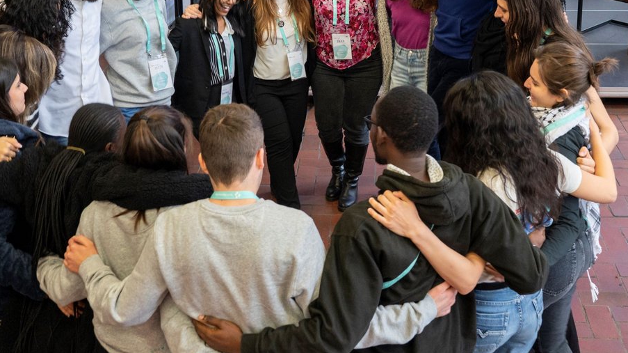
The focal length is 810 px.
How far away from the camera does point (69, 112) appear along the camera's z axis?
3403 mm

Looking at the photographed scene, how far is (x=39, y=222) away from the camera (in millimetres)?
2136

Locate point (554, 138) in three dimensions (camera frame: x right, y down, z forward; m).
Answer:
(0.73, -0.12, 2.46)

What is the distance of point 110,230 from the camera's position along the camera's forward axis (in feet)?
6.54

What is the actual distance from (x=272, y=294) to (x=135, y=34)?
2.22 metres

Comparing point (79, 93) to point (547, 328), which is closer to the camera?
point (547, 328)

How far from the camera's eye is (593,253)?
2607 mm

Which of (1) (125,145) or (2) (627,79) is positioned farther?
(2) (627,79)

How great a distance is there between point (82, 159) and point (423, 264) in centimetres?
94

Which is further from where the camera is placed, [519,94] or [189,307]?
[519,94]

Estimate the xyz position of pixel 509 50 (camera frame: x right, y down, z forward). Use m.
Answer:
(0.79, -0.51, 3.27)

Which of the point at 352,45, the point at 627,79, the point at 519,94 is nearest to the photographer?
the point at 519,94

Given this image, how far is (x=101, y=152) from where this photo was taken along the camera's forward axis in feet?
7.09

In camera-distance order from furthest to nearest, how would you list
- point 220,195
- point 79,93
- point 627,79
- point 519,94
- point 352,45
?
point 627,79, point 352,45, point 79,93, point 519,94, point 220,195

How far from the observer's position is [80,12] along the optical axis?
11.2 ft

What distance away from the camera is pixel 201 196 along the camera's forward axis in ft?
6.45

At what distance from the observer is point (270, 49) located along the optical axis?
4163 millimetres

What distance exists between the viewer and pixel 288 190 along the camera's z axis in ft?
14.7

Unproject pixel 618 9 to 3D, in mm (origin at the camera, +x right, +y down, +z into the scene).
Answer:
(3359, -1842, 8974)

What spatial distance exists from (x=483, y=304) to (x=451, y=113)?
0.53 m

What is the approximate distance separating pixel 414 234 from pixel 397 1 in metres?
2.47

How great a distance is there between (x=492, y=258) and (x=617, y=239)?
265cm

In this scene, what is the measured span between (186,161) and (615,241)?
9.83ft
